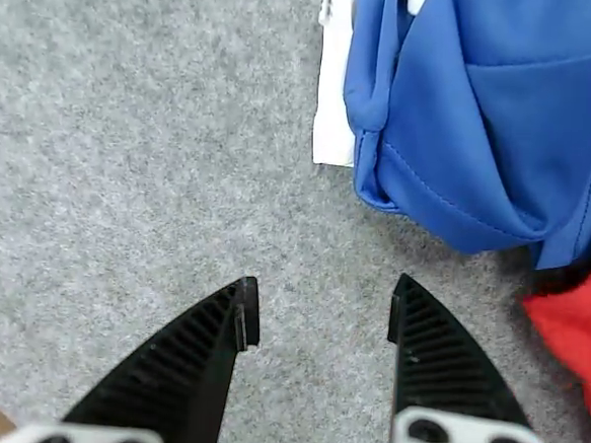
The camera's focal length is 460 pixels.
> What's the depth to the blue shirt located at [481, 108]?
12.6 cm
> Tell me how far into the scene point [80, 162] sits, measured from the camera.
18.4 cm
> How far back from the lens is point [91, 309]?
20.4 cm
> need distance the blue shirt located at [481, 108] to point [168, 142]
11.5 cm
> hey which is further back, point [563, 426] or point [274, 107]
point [563, 426]
